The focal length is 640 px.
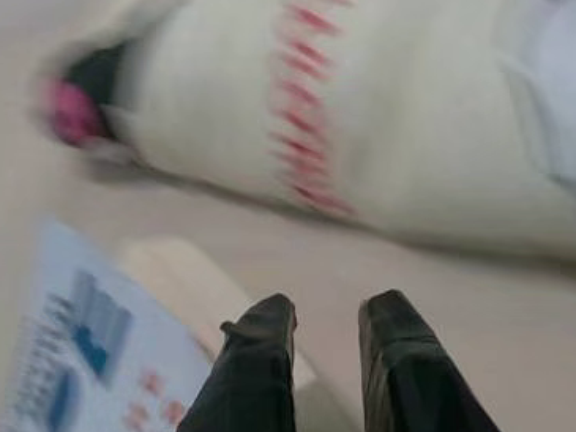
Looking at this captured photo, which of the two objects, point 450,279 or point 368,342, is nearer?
point 368,342

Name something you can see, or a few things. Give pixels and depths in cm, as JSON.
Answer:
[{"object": "cover", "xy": [76, 423], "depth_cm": 21.3}]

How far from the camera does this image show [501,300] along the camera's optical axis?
0.727ft

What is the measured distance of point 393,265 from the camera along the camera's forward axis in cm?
25.6

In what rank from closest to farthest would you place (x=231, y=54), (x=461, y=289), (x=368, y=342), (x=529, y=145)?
1. (x=368, y=342)
2. (x=529, y=145)
3. (x=461, y=289)
4. (x=231, y=54)

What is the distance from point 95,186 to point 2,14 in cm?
60.0

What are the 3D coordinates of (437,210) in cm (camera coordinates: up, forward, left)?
(0.2, 23.1, -5.4)

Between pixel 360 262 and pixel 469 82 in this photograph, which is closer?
pixel 469 82

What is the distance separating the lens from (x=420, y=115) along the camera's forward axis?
224mm

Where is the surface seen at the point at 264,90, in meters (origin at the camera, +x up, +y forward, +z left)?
(0.053, 0.272, 0.010)

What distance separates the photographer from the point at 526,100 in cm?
19.6

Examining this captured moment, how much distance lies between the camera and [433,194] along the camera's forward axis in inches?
8.95

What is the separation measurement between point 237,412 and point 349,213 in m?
0.208

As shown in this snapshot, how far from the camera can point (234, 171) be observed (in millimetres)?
301

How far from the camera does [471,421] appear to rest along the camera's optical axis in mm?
72

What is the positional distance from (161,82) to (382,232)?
13.1 cm

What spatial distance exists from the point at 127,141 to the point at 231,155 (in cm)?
8.3

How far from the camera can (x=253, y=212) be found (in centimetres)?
31.5
